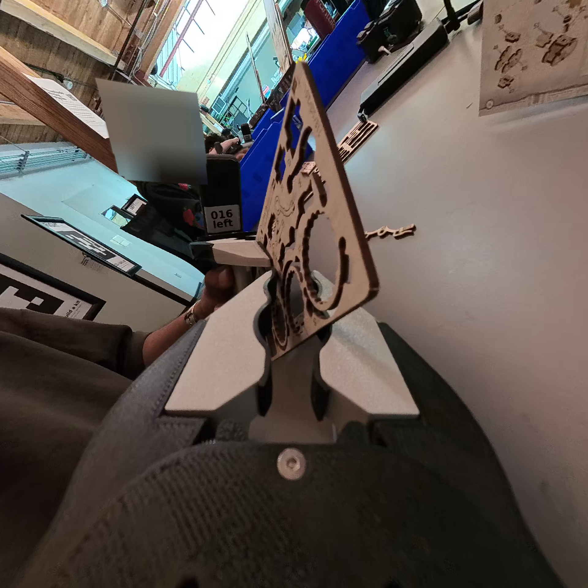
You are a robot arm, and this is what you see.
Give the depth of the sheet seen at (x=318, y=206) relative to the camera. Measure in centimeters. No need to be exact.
9 cm

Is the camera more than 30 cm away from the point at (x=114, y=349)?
Yes

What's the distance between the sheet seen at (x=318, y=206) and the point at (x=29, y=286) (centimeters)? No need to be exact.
95 cm

